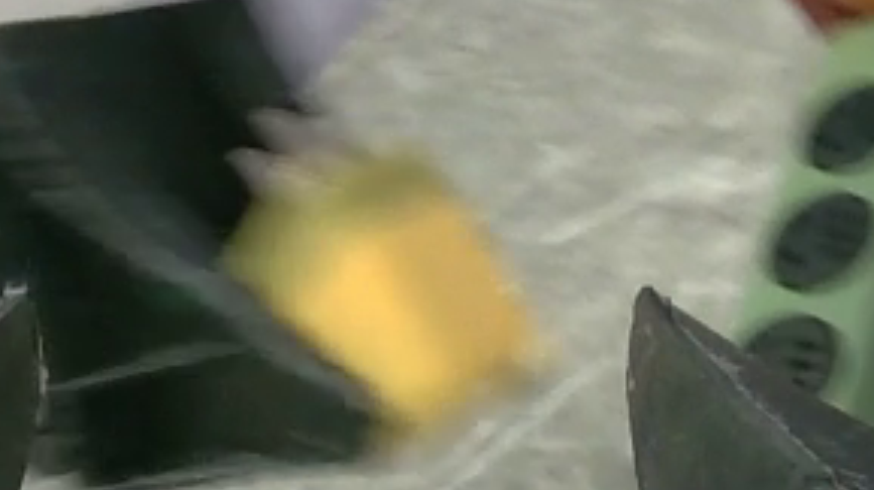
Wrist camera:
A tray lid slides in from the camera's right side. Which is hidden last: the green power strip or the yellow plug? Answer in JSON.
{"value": "the yellow plug"}

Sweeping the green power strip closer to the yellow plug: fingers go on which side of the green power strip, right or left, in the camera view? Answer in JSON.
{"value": "right"}

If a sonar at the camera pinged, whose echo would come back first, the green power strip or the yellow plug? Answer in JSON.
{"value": "the yellow plug"}

